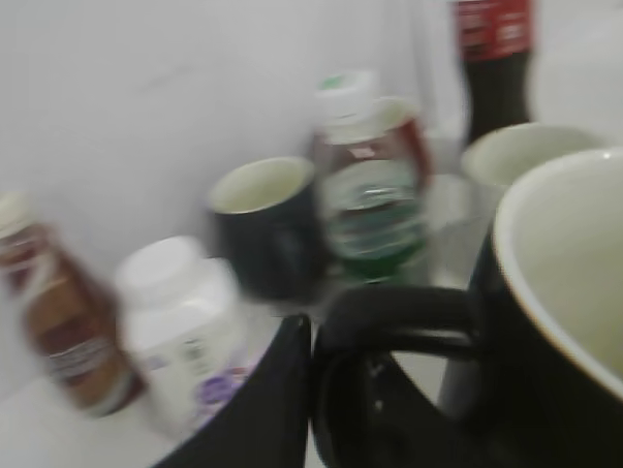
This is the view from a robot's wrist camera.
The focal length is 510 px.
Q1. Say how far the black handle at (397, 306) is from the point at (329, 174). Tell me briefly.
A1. Close to 7.9 inches.

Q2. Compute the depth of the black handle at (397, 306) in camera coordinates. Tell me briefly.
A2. I'd estimate 3.4 inches.

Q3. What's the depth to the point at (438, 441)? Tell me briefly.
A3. Looks like 2.8 inches.

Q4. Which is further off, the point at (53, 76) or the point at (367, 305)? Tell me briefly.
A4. It's the point at (53, 76).

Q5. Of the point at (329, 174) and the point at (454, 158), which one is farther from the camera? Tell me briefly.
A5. The more distant is the point at (454, 158).

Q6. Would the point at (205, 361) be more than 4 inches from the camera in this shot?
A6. Yep.

